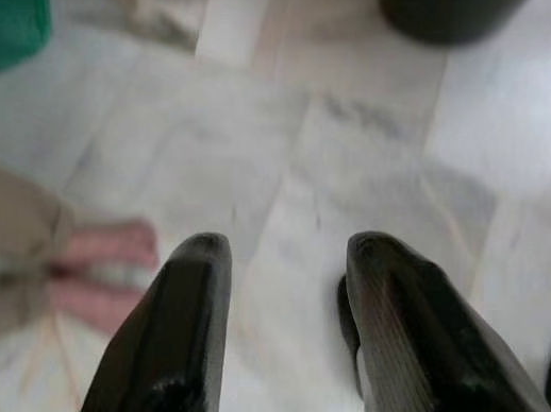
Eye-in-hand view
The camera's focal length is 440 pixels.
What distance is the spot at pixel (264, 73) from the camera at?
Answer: The depth is 75.5 centimetres.
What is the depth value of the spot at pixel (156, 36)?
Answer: Looks like 80.5 centimetres.
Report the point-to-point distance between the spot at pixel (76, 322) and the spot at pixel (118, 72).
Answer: Straight line: 46.2 centimetres.
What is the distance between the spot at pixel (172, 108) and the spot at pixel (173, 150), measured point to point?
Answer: About 7.9 centimetres apart.
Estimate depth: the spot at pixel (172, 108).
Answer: 77.4 centimetres or so.
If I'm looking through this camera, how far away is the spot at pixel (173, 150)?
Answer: Looks like 75.6 centimetres.
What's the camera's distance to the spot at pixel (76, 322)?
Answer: Estimated at 71.4 centimetres.
